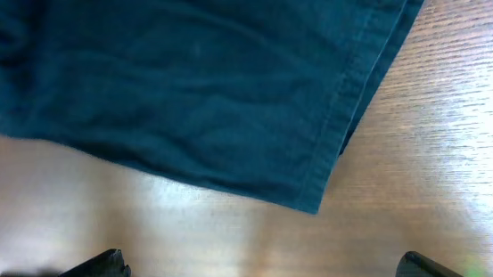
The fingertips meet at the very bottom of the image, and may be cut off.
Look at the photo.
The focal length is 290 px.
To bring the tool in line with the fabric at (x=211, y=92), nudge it left.
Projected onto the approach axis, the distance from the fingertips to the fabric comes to 10.0cm.
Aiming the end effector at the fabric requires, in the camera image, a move up.
